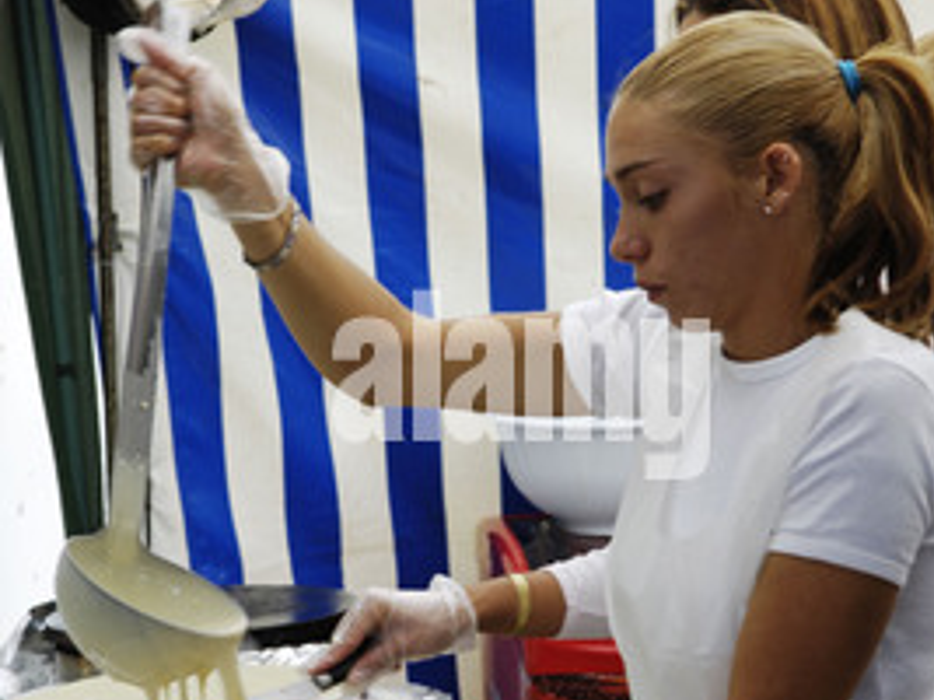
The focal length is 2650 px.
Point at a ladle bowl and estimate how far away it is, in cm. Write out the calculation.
Location: (145, 614)
Endpoints: (57, 572), (232, 652)
Size in the image = sqrt((232 - 57)**2 + (652 - 572)**2) = 192 px
Real size ~ 13.2 cm
Distance = focal length * real size / size in the image = 2650 * 13.2 / 192 = 182.2 cm
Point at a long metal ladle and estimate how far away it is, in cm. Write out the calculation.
Location: (113, 561)
Endpoints: (148, 687), (162, 15)
Size in the image = sqrt((162 - 148)**2 + (687 - 15)**2) = 672 px
Real size ~ 46.2 cm
Distance = focal length * real size / size in the image = 2650 * 46.2 / 672 = 182.2 cm
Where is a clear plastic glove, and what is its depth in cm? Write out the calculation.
Location: (201, 131)
Endpoints: (120, 36), (274, 215)
Size in the image = sqrt((274 - 120)**2 + (215 - 36)**2) = 236 px
Real size ~ 16.9 cm
Distance = focal length * real size / size in the image = 2650 * 16.9 / 236 = 189.8 cm
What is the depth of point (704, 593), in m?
1.785
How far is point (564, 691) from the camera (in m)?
2.703
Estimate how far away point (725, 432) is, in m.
1.841
